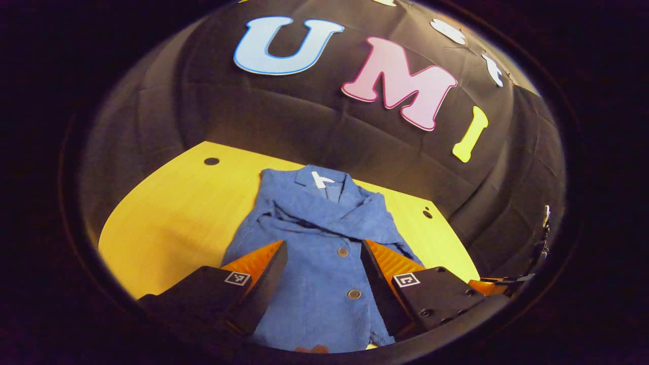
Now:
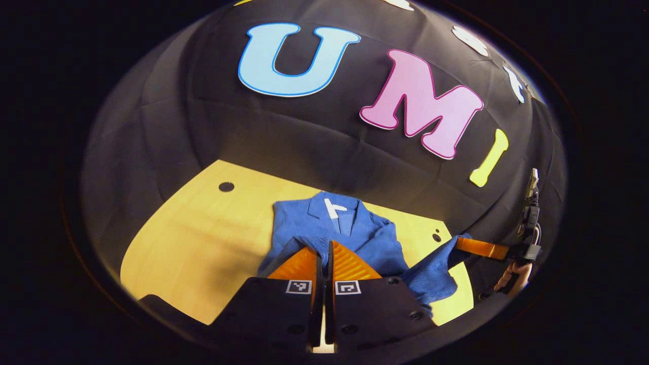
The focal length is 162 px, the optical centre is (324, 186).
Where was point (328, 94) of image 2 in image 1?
[314, 73]
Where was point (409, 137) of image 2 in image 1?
[389, 109]
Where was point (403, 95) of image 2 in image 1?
[381, 72]
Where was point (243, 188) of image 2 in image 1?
[228, 162]
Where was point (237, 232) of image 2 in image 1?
[220, 197]
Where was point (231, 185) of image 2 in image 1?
[216, 160]
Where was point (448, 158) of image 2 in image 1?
[429, 130]
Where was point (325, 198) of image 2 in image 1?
[313, 171]
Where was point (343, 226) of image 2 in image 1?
[331, 195]
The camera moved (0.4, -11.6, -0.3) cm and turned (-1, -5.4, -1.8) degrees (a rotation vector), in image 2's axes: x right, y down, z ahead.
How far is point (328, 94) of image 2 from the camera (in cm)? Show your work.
In image 1: (314, 73)
Lens distortion: too large to triangulate
Estimated depth ≈ 37.2 cm
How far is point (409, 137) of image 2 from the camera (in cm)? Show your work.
In image 1: (389, 109)
Lens distortion: too large to triangulate
Estimated depth ≈ 41.6 cm
